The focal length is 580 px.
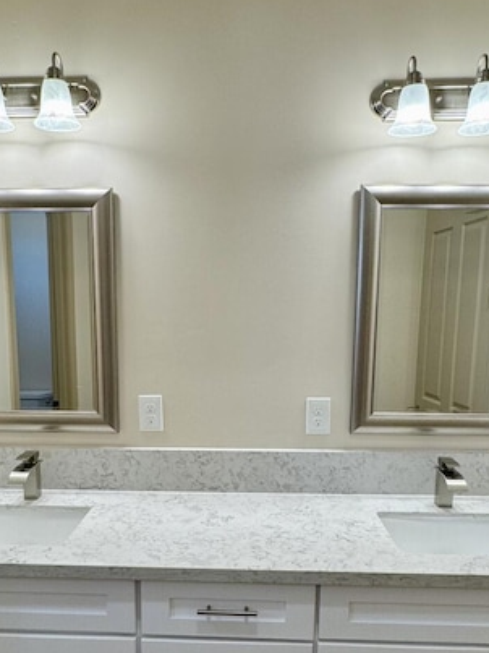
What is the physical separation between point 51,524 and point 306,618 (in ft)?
2.79

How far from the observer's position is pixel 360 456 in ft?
5.95

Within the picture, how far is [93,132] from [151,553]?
124 cm

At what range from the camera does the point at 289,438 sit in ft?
6.03

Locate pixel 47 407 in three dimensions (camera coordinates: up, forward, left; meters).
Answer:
(-0.27, 1.83, 0.64)

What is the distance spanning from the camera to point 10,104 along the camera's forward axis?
177 cm

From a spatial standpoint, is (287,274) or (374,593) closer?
(374,593)

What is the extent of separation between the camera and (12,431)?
1.84 metres

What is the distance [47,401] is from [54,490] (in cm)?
29

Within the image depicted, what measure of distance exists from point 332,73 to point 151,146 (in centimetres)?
57

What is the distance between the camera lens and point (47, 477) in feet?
5.98

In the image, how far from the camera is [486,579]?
129cm

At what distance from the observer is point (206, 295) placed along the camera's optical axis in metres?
1.83

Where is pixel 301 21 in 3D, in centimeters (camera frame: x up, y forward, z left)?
(86, 181, -16)

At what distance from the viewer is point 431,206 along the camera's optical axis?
180cm

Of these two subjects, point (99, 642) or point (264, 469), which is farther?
point (264, 469)

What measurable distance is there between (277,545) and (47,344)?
3.12ft

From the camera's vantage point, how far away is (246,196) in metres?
1.82

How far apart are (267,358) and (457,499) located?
74 cm

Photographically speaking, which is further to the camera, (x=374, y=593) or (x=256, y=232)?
(x=256, y=232)

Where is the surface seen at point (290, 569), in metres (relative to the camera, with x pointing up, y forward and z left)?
(-0.58, 1.30, -0.11)
